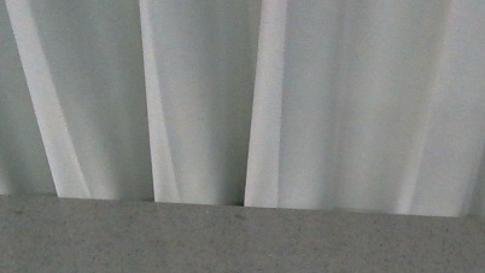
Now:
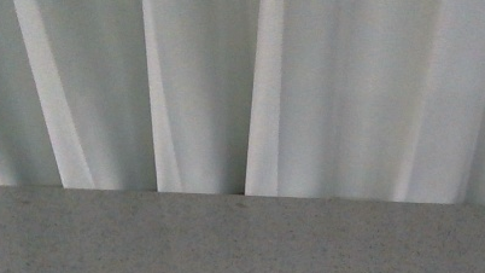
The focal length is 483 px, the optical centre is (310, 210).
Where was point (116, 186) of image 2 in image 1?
[111, 196]
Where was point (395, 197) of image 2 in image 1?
[398, 210]
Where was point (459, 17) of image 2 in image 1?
[466, 27]
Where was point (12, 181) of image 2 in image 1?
[5, 190]
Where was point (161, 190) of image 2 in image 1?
[157, 200]
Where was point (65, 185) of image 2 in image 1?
[59, 194]
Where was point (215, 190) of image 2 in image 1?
[213, 200]
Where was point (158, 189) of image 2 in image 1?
[155, 199]
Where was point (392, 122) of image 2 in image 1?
[396, 133]
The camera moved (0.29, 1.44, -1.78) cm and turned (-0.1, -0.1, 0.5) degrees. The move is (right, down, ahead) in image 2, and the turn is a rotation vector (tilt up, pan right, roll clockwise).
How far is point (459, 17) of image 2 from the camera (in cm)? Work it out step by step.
Same point in image 1: (466, 27)
Lens distortion: small
With the camera's turn undone = (466, 27) rotated by (0.1, 0.1, -0.5) degrees = (465, 25)
Parallax in y = 25 - 17 = 8 px, too small to triangulate
Depth by eye ~ 53.8 cm
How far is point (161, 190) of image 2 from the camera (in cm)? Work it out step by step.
Same point in image 1: (157, 200)
Lens distortion: small
With the camera's turn undone = (157, 200) rotated by (0.1, 0.1, -0.5) degrees = (158, 200)
Parallax in y = 200 - 190 = 10 px
Pixels from centre = 200 - 210 = -10 px
Depth = (focal length * move down - pixels from centre * move ahead) / parallax = (483 * 1.44 - (-10) * (-1.78)) / 10 = (695.52 - 17.8) / 10 = 677.72 / 10 = 67.8 cm
